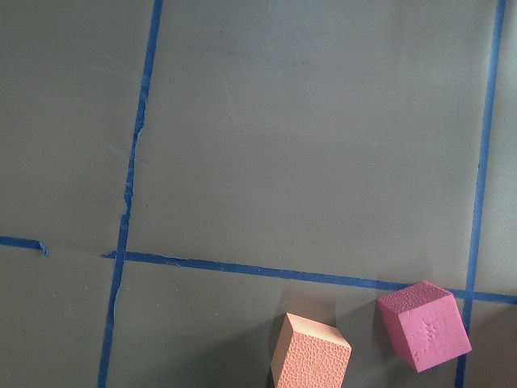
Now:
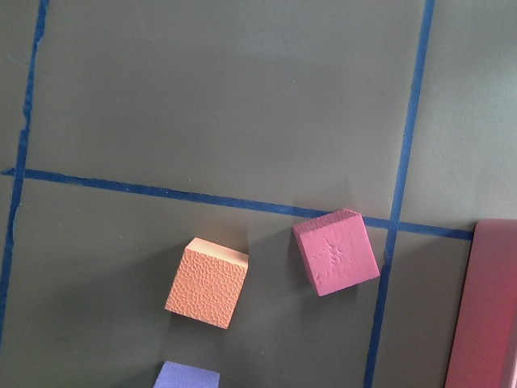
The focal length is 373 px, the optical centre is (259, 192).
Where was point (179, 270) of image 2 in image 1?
[289, 352]
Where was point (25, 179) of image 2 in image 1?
[125, 261]
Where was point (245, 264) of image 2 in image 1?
[346, 343]
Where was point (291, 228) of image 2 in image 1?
[375, 301]
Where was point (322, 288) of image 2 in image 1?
[420, 365]
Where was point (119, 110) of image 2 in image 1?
[214, 194]
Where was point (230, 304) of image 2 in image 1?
[337, 383]
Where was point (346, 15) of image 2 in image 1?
[418, 104]
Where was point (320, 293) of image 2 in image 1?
[418, 370]
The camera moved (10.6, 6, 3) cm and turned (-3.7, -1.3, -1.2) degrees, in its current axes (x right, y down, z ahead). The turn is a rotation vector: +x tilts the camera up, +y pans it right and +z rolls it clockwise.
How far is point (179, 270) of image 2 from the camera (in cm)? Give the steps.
Same point in image 1: (289, 352)
Lens distortion: small
Without the rotation = (289, 352) rotated by (3.7, 1.3, 1.2) degrees = (294, 325)
Parallax in x = 294 - 179 = 115 px
Pixels from centre = 294 - 259 = 35 px
Depth = (focal length * move right - pixels from centre * move ahead) / parallax = (373 * 10.6 - 35 * 3) / 115 = (3953.8 - 105) / 115 = 3848.8 / 115 = 33.5 cm
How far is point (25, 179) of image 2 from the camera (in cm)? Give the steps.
Same point in image 1: (125, 261)
Lens distortion: small
Without the rotation = (125, 261) rotated by (3.7, 1.3, 1.2) degrees = (135, 233)
Parallax in x = 135 - 25 = 110 px
Pixels from centre = 135 - 259 = -124 px
Depth = (focal length * move right - pixels from centre * move ahead) / parallax = (373 * 10.6 - (-124) * 3) / 110 = (3953.8 - (-372)) / 110 = 4325.8 / 110 = 39.3 cm
